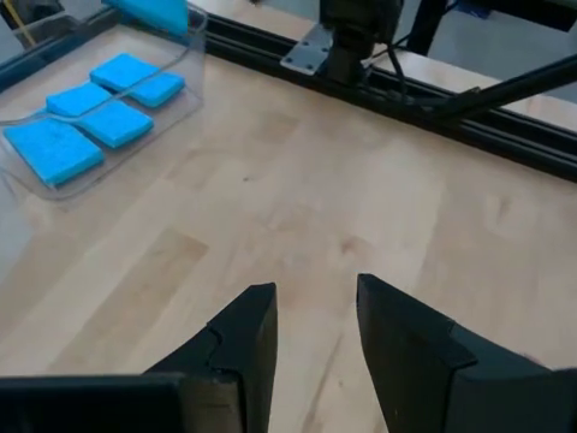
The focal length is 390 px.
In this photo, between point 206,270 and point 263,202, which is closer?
point 206,270

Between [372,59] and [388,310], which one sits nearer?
[388,310]

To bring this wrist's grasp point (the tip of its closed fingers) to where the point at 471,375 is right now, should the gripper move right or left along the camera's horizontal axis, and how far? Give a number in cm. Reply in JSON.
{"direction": "right", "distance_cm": 1.9}

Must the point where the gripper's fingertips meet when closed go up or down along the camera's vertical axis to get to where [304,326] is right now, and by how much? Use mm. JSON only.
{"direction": "down", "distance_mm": 72}

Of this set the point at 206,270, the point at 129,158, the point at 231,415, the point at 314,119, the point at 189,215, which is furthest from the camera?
the point at 314,119

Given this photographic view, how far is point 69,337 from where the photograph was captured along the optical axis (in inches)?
11.77

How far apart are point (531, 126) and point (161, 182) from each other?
18.08 inches

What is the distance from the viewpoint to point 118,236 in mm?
362

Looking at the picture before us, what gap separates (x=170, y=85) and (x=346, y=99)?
0.228 meters

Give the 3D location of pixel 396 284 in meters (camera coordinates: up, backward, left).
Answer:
(-0.062, -0.359, -0.098)

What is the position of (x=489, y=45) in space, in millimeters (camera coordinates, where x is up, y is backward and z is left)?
(1044, -2401, -1225)

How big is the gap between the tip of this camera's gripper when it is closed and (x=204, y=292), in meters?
0.244

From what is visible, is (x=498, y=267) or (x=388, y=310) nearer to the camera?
(x=388, y=310)

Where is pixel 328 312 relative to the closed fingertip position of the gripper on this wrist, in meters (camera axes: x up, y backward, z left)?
(-0.062, -0.226, -0.027)

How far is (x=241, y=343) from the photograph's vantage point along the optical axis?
68mm

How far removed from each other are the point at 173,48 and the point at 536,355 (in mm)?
577

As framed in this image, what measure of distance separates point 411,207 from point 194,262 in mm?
234

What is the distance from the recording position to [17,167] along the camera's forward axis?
15.71 inches

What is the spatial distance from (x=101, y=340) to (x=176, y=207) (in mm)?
144

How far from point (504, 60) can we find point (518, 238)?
234.2 cm

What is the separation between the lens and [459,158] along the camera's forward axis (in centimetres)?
47.7

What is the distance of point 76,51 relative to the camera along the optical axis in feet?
1.783

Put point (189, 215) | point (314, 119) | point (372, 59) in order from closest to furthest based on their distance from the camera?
point (189, 215) < point (314, 119) < point (372, 59)

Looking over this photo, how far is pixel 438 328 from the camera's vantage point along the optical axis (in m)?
0.073

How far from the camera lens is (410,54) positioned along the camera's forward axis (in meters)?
0.615

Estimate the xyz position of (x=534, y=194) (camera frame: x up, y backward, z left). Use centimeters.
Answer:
(2.5, -45.1, -28.1)

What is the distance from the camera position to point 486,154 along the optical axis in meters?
0.487
